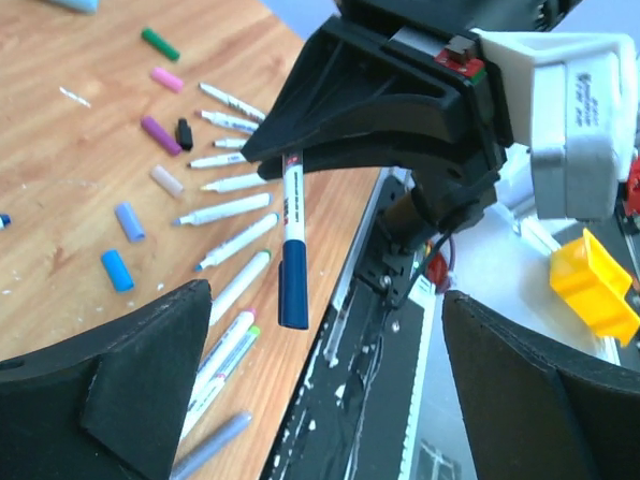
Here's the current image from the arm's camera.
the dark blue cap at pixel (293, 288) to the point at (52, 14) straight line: 0.397 meters.
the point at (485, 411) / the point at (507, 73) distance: 0.119 meters.
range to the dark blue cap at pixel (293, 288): 0.181 meters.
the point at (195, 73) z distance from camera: 0.471 meters.
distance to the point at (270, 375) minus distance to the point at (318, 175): -0.165 meters.
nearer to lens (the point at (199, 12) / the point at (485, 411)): The point at (485, 411).
